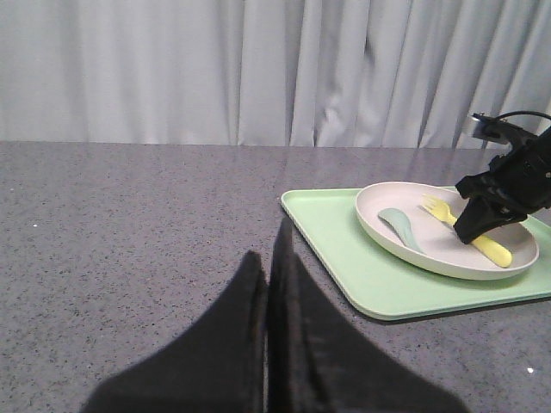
Question: Looking at this photo, what's the depth of pixel (337, 151) (mm)?
Answer: 867 millimeters

Question: Tell me the distance from the camera to pixel (243, 366). (Unit: mm)
Answer: 64 millimeters

Question: I'd like the distance from the camera to pixel (201, 145). (Unit: mm)
Answer: 791 millimeters

Question: In this picture, how far from the camera is pixel (70, 378) (mm)?
Answer: 306 millimeters

Question: Let me know the depth of pixel (200, 93). (Unit: mm)
Answer: 758 millimeters

